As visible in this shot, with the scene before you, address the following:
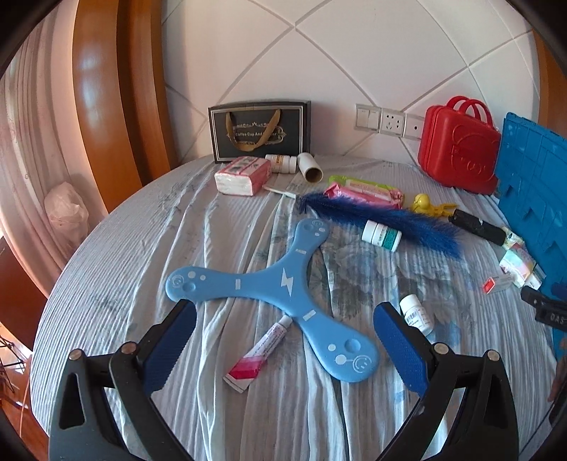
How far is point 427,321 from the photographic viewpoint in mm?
188

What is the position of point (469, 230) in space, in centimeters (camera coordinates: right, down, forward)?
(39.6, -2.2, 33.8)

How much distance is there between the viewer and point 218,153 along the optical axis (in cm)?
59.7

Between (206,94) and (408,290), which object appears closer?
(408,290)

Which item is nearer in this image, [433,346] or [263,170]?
[433,346]

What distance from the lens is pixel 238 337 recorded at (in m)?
0.213

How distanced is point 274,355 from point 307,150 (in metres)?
0.530

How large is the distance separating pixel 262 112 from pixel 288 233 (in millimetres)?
362

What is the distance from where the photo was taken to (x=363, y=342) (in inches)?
7.37

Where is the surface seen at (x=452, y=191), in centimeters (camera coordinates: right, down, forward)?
(49.9, -14.5, 48.8)

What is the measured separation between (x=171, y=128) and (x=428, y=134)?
85.9 centimetres

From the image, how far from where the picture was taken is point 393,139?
1.930 ft

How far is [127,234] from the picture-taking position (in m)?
0.363

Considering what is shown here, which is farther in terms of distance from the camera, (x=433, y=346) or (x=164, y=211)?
(x=164, y=211)

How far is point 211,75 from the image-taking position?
52.6 centimetres

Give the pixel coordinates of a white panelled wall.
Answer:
[337,53]

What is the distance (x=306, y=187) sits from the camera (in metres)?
0.465
